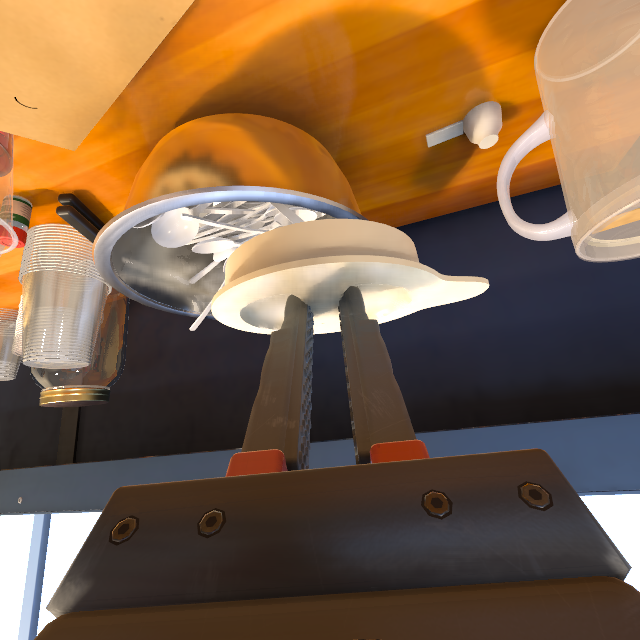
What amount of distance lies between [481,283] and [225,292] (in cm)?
11.2

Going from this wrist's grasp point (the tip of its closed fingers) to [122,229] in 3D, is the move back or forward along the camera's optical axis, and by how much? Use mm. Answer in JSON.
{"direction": "forward", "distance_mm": 54}

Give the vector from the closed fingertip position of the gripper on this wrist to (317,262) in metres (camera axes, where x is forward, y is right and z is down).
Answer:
(-0.055, -0.003, -0.012)

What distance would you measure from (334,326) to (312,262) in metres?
0.088

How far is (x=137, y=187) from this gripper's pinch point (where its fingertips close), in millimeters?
180

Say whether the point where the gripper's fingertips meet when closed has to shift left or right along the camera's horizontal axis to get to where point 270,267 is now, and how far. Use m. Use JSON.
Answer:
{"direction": "left", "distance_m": 0.020}

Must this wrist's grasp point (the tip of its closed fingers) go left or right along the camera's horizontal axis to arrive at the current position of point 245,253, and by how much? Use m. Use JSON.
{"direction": "left", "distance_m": 0.033}

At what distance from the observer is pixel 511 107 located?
30.2 cm

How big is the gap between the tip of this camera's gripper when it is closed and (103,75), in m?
0.184

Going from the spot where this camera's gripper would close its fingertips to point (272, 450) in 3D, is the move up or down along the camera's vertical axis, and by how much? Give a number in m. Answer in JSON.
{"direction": "down", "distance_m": 0.038}

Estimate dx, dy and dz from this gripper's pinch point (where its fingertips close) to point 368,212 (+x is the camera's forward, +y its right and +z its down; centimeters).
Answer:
(26.7, 6.1, -13.4)

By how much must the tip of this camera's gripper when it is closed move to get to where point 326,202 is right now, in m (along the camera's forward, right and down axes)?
(0.049, 0.002, -0.069)

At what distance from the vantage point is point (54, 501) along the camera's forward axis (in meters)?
0.398

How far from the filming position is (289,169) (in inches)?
9.11

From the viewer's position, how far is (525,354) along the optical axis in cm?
39.1

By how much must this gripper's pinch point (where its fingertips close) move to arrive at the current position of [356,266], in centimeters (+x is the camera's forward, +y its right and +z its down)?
(-5.2, 1.0, -1.1)

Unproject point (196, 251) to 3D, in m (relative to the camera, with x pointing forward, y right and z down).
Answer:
(0.337, -0.126, -0.070)

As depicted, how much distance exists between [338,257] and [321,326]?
8.5 cm

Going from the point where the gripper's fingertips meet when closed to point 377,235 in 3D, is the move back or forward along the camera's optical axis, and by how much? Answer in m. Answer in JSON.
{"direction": "back", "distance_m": 0.040}

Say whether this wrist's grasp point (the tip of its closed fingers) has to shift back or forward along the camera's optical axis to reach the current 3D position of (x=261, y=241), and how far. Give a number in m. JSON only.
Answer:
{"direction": "back", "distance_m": 0.039}
